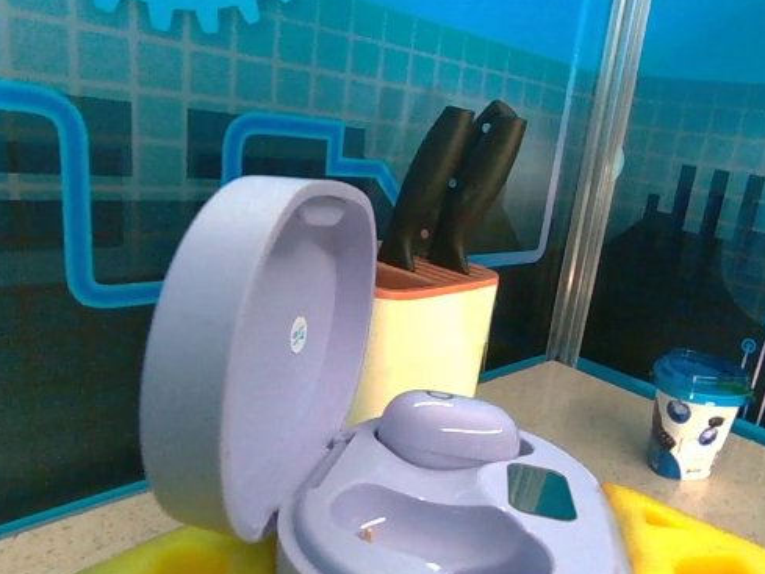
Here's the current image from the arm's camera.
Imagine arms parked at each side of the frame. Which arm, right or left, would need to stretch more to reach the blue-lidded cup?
left
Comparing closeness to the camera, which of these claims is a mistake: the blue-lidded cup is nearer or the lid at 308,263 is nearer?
the blue-lidded cup is nearer
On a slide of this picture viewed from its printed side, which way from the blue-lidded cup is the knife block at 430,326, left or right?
left
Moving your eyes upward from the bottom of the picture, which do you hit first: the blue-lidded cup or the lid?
the blue-lidded cup
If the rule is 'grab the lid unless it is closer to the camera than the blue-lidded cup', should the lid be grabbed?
no
